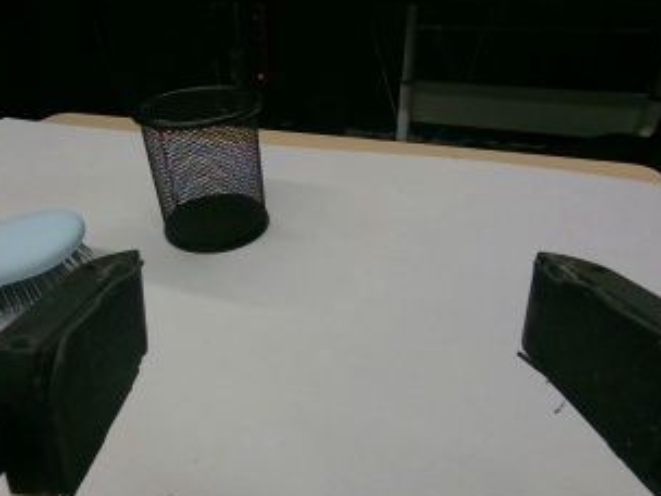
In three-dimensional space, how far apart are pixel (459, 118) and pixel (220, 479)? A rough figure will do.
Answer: 69 in
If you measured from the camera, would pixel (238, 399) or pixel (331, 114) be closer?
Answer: pixel (238, 399)
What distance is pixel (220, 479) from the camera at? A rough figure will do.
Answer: 8 in
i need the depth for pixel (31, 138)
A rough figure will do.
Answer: 21 in
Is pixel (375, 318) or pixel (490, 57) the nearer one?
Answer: pixel (375, 318)
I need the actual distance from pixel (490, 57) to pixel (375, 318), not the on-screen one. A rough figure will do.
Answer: 65 in
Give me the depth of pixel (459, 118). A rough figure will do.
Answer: 69 in
